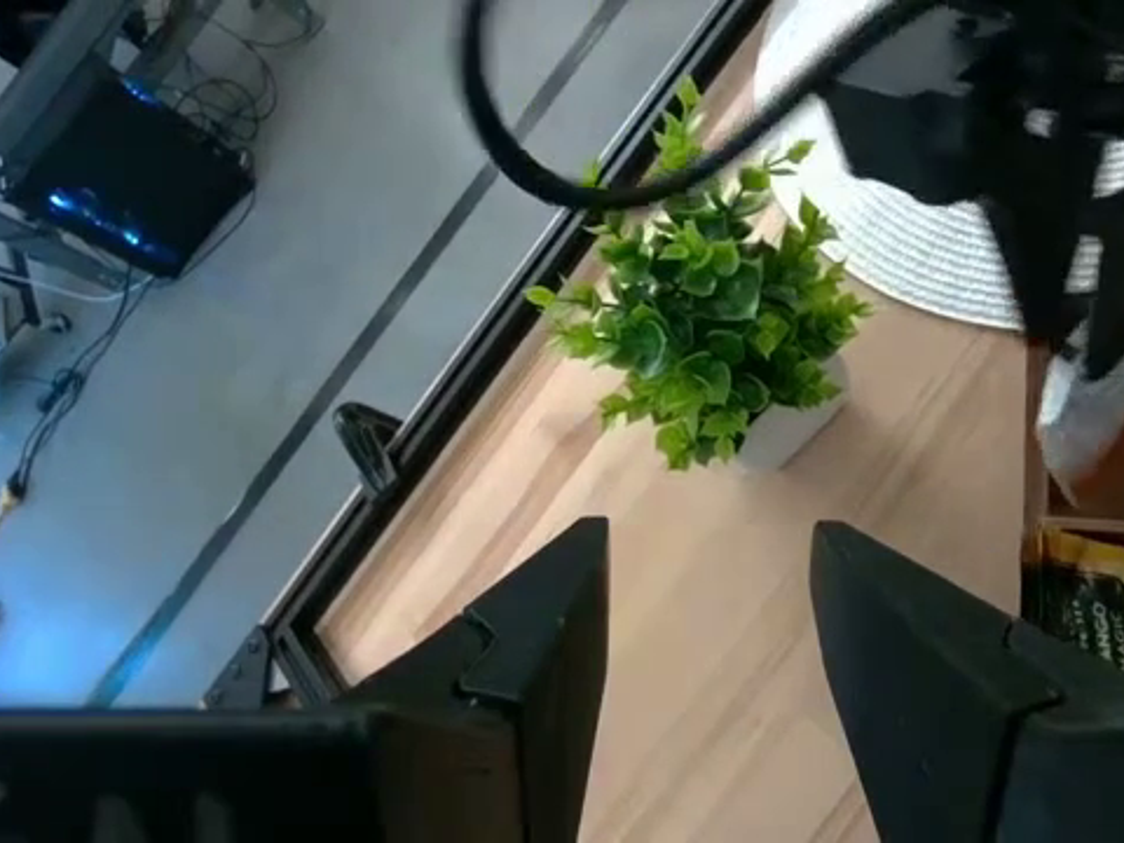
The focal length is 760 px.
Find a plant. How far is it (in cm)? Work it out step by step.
Position in the image: (720, 317)
Endpoints: (598, 363), (840, 270)
Apparent span = √((840 - 598)² + (363 - 270)²) = 259 px
Physical span ≈ 9.8 cm
Distance from the camera = focal length × physical span / apparent span = 760 × 9.8 / 259 = 28.8 cm
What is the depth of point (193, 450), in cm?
219.5
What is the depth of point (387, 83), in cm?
238.9
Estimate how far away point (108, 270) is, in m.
2.667
